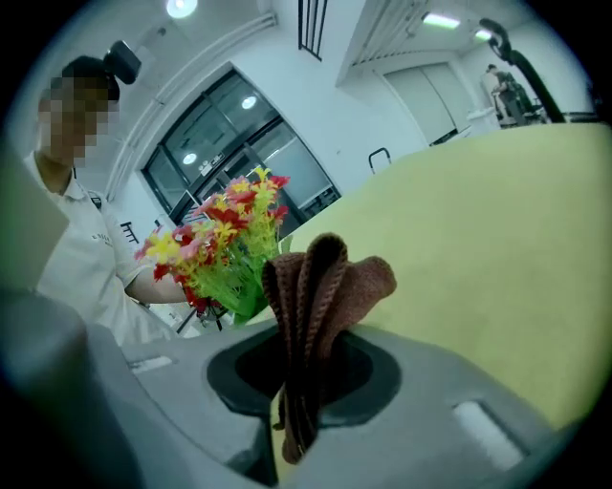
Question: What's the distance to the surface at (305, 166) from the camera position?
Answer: About 111.4 in

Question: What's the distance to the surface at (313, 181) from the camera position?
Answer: About 116.1 in

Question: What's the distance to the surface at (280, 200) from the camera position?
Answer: About 117.6 in

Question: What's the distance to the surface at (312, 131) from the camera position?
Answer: About 91.0 in

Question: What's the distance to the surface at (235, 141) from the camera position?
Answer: About 97.0 in

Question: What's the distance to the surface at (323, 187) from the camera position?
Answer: About 118.0 in

